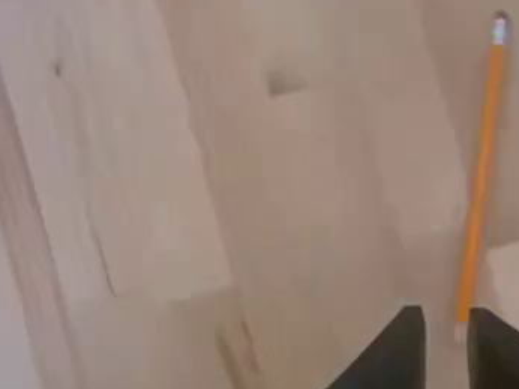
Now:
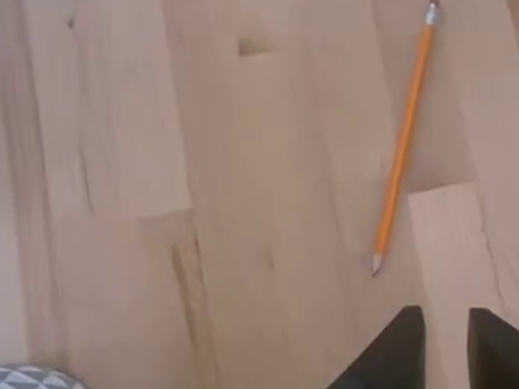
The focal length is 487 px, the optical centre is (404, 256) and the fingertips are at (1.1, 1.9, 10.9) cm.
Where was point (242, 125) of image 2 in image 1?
[283, 181]
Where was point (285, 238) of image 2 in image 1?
[349, 312]
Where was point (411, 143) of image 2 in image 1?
[488, 187]
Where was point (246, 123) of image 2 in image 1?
[288, 179]
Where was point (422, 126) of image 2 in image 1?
[497, 168]
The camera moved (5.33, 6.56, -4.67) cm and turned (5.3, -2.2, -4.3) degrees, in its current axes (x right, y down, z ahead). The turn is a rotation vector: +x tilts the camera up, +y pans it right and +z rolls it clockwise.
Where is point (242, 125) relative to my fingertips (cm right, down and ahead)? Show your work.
Same point in image 1: (283, 181)
Lens distortion: small
With the camera's turn undone = (283, 181) rotated by (-5.3, 2.2, 4.3) degrees = (308, 219)
Shift in y = 219 − 125 = 94 px
Pixels from centre = 219 − 256 = -37 px
Depth = (focal length × move down − pixels from centre × move ahead) ÷ shift = (487 × 6.56 − (-37) × (-4.67)) ÷ 94 = (3194.72 − 172.79) ÷ 94 = 3021.93 ÷ 94 = 32.1 cm
Right of the camera = (x − centre x) × depth ÷ focal length = (242 − 404) × 32.1 ÷ 487 = -10.7 cm
Down from the camera = (y − centre y) × depth ÷ focal length = (125 − 256) × 32.1 ÷ 487 = -8.6 cm
Offset = (right, down, depth) − fingertips = (-10.7, -8.6, 32.1) − (1.1, 1.9, 10.9) = (-11.8, -10.5, 21.2) cm
Between the fingers? no
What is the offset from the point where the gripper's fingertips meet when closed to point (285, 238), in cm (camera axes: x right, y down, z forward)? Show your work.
Same point in image 1: (349, 312)
Lens distortion: small
With the camera's turn undone = (349, 312) rotated by (-5.3, 2.2, 4.3) degrees = (361, 354)
Shift in y = 354 − 238 = 116 px
Pixels from centre = 354 − 256 = 98 px
Depth = (focal length × move down − pixels from centre × move ahead) ÷ shift = (487 × 6.56 − 98 × (-4.67)) ÷ 116 = (3194.72 − (-457.66)) ÷ 116 = 3652.38 ÷ 116 = 31.5 cm
Right of the camera = (x − centre x) × depth ÷ focal length = (285 − 404) × 31.5 ÷ 487 = -7.7 cm
Down from the camera = (y − centre y) × depth ÷ focal length = (238 − 256) × 31.5 ÷ 487 = -1.2 cm
Offset = (right, down, depth) − fingertips = (-7.7, -1.2, 31.5) − (1.1, 1.9, 10.9) = (-8.8, -3.1, 20.6) cm
Between the fingers? no
